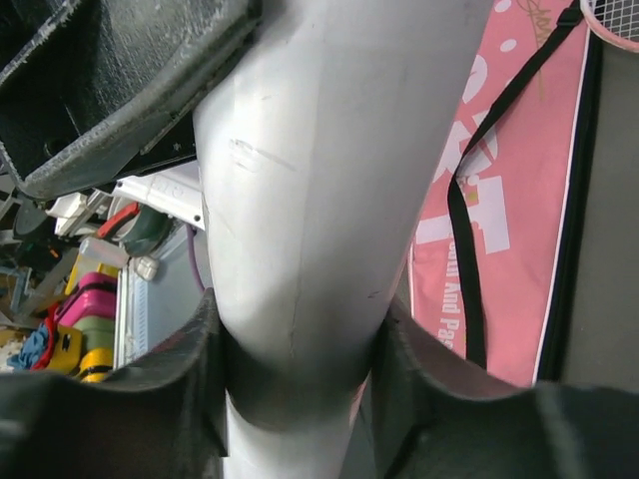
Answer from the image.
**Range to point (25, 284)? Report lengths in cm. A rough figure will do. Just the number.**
330

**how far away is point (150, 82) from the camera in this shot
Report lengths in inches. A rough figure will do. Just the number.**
3

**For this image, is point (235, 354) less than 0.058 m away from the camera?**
No

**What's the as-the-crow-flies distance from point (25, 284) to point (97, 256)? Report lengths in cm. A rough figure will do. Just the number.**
311

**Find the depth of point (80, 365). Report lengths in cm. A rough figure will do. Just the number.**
171

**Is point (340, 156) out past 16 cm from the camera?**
No

